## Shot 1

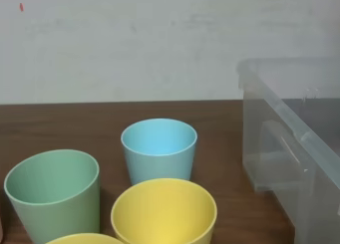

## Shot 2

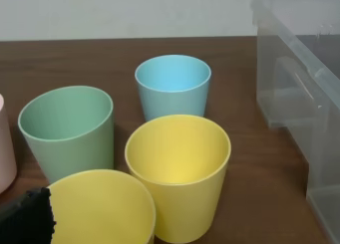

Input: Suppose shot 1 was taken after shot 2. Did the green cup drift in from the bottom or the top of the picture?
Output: the top
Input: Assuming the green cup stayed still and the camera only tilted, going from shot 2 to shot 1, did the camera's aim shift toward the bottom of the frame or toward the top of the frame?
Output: toward the top of the frame
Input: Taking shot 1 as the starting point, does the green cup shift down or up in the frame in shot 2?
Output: up
